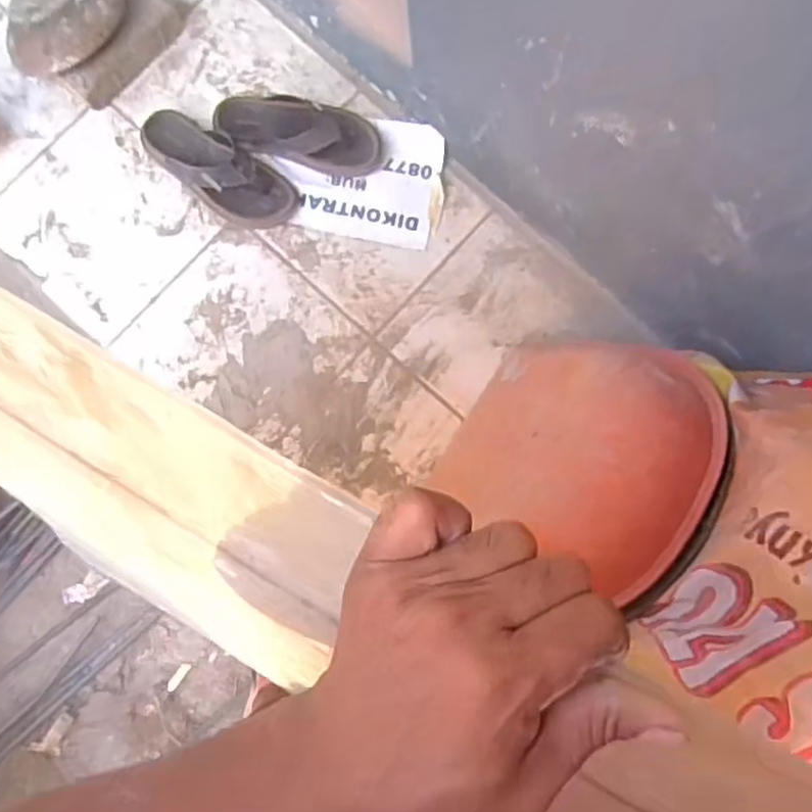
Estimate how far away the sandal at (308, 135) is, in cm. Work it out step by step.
Edge pixels: (215, 109), (384, 154)
Actual span ≈ 28.4 cm
Span in the image = sqrt((384 - 215)^2 + (154 - 109)^2) = 175 px
Focal length ≈ 730 px
Distance = focal length * actual span / span in the image = 730 * 28.4 / 175 = 118.5 cm
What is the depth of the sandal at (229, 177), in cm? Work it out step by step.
Edge pixels: (145, 119), (290, 219)
Actual span ≈ 28.2 cm
Span in the image = sqrt((290 - 145)^2 + (219 - 119)^2) = 176 px
Distance = focal length * actual span / span in the image = 730 * 28.2 / 176 = 117.0 cm
